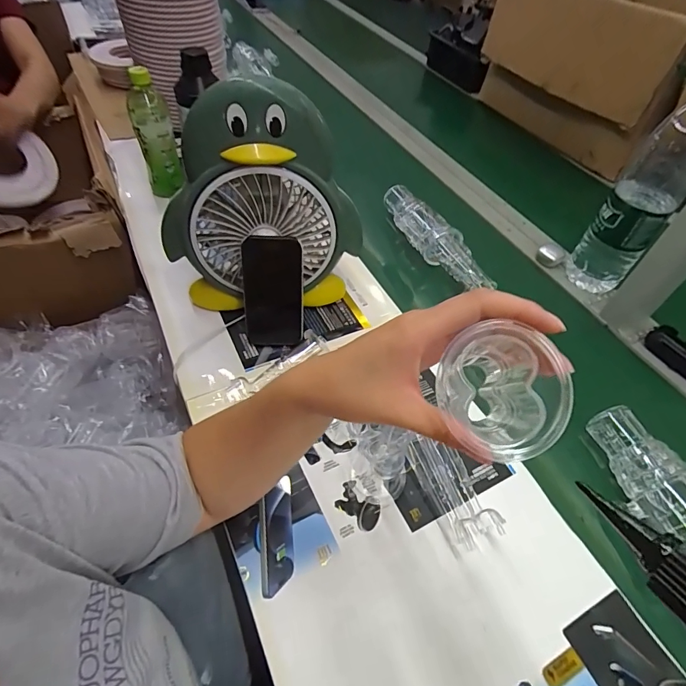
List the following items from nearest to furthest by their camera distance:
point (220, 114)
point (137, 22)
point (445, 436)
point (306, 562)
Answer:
point (445, 436)
point (306, 562)
point (220, 114)
point (137, 22)

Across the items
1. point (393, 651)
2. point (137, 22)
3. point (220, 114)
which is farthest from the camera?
point (137, 22)

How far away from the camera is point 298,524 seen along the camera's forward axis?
441 millimetres

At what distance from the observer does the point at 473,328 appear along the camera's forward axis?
22.3 centimetres

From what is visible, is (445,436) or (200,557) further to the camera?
(200,557)

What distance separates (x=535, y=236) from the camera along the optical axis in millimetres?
849

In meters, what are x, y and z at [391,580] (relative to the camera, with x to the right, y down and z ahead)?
(0.048, 0.236, 0.415)

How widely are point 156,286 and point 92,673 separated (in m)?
0.558

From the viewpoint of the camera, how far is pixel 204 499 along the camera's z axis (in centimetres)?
37.7

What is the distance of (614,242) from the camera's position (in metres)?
0.657

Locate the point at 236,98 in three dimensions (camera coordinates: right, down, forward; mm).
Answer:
(-112, -259, 443)

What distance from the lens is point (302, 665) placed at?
0.371 m

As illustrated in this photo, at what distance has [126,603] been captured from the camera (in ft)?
0.974

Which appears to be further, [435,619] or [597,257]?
[597,257]

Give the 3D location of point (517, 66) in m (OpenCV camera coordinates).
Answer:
(0.422, -0.668, 1.011)

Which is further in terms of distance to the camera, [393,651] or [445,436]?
[393,651]

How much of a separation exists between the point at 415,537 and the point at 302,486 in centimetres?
13.3

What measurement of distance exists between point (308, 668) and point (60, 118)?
1132 millimetres

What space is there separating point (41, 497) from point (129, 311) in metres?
0.508

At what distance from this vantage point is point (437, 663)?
0.377 m

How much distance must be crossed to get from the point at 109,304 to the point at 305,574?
1.946 feet

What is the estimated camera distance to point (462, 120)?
1.315m

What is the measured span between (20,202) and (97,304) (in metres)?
0.275
